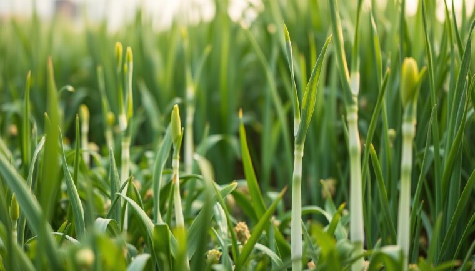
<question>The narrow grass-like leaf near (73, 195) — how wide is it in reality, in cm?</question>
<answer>Approximately 1.1 cm.</answer>
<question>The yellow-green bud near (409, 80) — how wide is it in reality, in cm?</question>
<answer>Approximately 1.6 cm.</answer>
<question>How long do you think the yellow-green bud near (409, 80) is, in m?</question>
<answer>Roughly 0.044 m at its longest.</answer>
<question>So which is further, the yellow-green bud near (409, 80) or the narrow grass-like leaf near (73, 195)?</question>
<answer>The narrow grass-like leaf is the more distant one.</answer>
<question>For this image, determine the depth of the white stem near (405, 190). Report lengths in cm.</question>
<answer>The camera is 66.8 cm from the white stem near (405, 190).</answer>
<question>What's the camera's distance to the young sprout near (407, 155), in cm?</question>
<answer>Maybe 66.9 cm.</answer>
